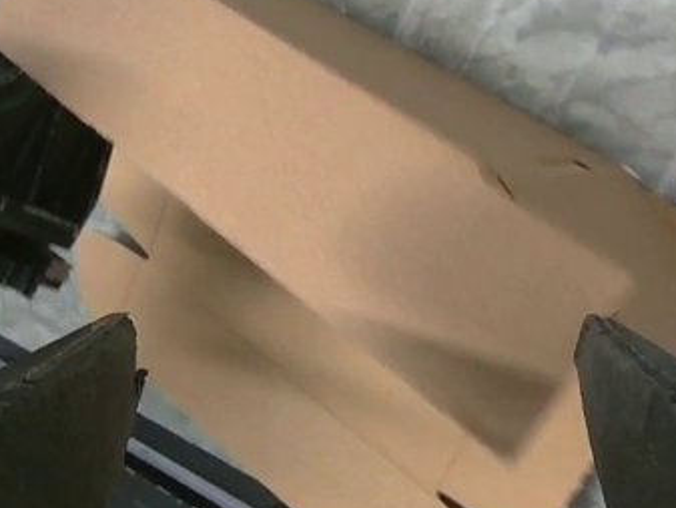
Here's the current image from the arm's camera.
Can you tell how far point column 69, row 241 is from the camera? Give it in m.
0.280 m
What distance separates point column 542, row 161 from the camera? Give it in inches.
7.7 in
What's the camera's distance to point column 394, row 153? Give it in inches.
6.8 in
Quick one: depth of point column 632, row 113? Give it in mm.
230 mm
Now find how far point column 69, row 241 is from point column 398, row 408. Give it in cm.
13.4 cm
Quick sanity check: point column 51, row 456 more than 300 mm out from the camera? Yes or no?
no
